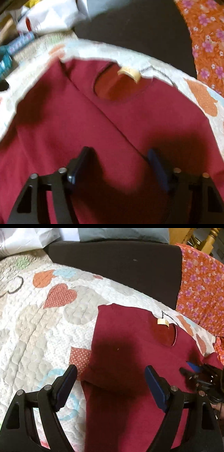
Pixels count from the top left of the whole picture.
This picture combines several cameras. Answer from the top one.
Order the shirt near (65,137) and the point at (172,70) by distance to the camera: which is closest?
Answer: the shirt near (65,137)
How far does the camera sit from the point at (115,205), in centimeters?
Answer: about 7.2 cm
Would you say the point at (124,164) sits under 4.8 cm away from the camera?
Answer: no
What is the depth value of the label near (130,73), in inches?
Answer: about 7.0 in
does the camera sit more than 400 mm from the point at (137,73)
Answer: no
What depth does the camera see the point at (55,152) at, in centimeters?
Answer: about 10.7 cm
